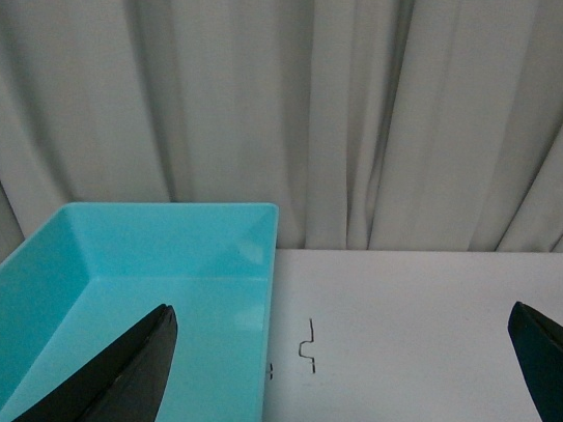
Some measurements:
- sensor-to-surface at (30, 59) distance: 44 cm
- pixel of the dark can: not in frame
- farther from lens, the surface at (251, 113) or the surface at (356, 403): the surface at (251, 113)
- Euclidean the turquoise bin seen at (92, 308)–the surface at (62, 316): 3 cm
